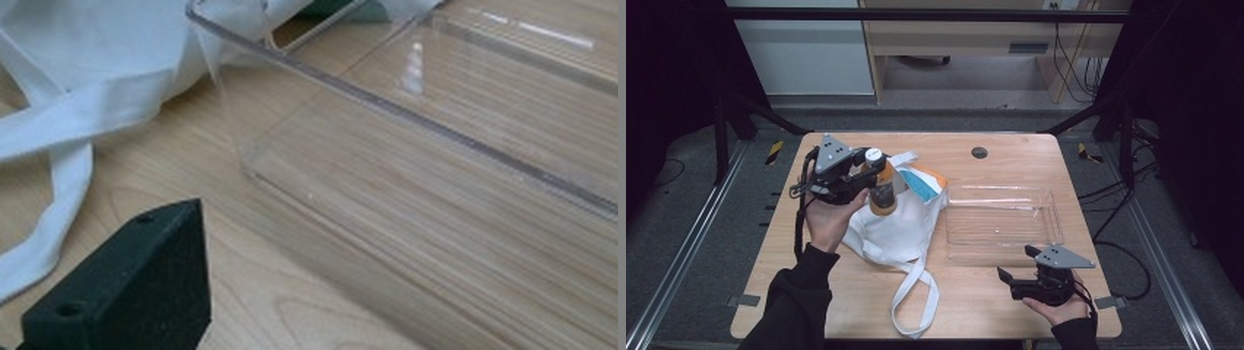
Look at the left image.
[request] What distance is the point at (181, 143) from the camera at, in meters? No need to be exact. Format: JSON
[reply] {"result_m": 0.27}
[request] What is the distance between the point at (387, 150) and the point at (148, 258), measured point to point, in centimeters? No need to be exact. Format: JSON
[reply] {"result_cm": 18}
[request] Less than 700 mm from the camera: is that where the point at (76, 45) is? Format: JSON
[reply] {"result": true}
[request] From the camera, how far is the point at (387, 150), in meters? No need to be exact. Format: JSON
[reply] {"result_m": 0.25}
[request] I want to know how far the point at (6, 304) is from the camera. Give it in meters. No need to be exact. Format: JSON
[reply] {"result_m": 0.22}
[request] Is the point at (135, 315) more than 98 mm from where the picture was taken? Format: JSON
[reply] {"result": false}
